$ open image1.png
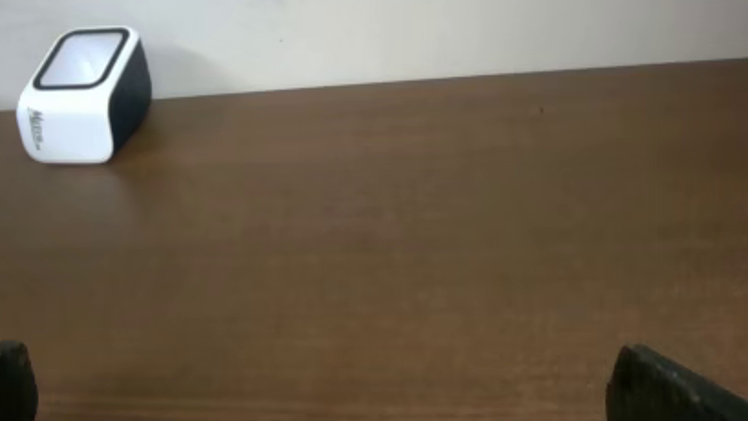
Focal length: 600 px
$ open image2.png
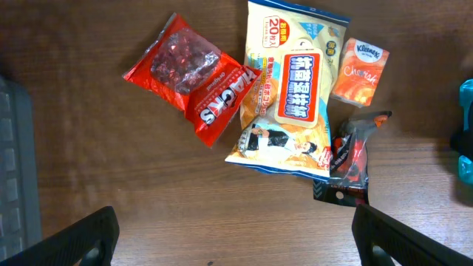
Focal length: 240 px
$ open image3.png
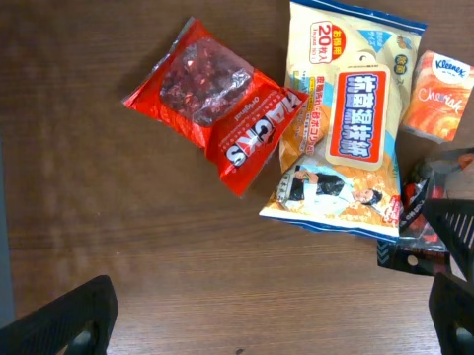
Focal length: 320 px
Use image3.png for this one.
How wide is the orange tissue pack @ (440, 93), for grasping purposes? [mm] Approximately 52 millimeters.
